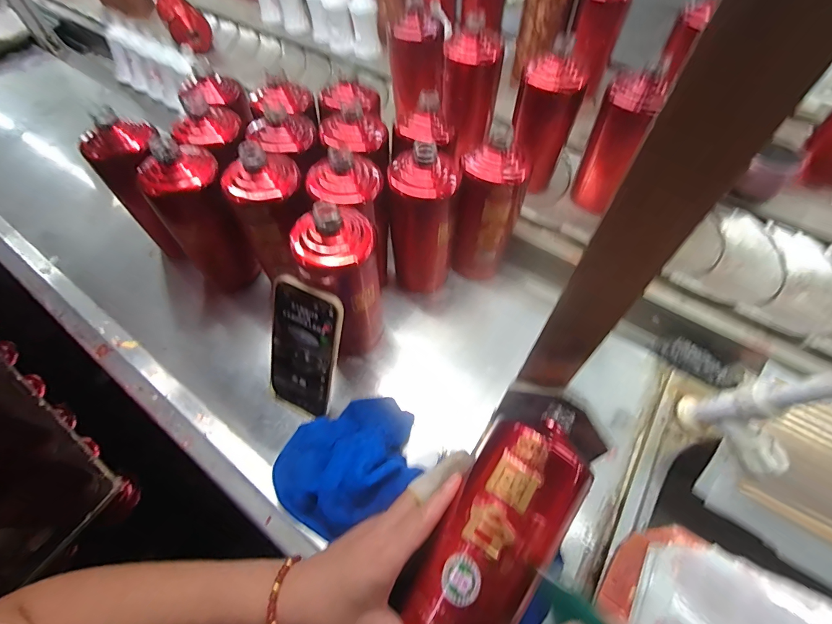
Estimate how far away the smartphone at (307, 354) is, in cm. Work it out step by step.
Edges: (310, 285), (305, 412)
Physical span across the view ~ 13.6 cm
Span in pixels = sqrt((310 - 305)**2 + (412 - 285)**2) = 127 px
Focal length ~ 380 px
Depth = focal length * physical span / span in pixels = 380 * 13.6 / 127 = 40.7 cm
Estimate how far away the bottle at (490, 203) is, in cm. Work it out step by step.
Edges: (499, 125), (483, 280)
Physical span across the view ~ 20.0 cm
Span in pixels = sqrt((499 - 483)**2 + (280 - 125)**2) = 156 px
Depth = focal length * physical span / span in pixels = 380 * 20.0 / 156 = 48.7 cm
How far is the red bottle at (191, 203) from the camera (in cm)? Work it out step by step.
Edges: (154, 135), (252, 283)
Physical span across the view ~ 22.7 cm
Span in pixels = sqrt((252 - 154)**2 + (283 - 135)**2) = 178 px
Depth = focal length * physical span / span in pixels = 380 * 22.7 / 178 = 48.5 cm
